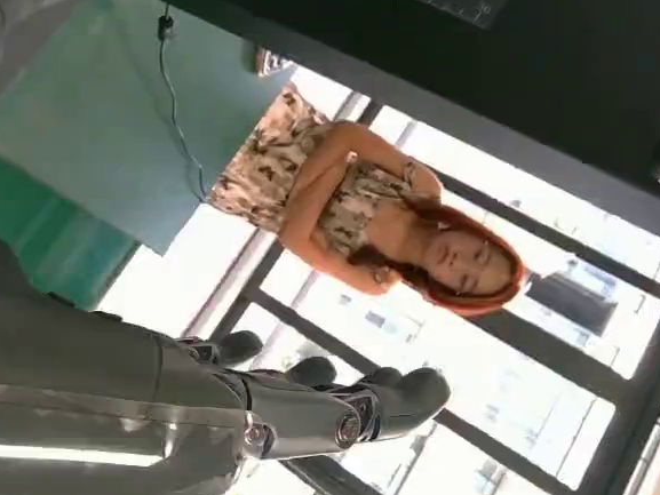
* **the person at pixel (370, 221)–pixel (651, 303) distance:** 204 cm.
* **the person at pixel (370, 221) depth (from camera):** 115 cm.
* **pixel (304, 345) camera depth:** 290 cm.
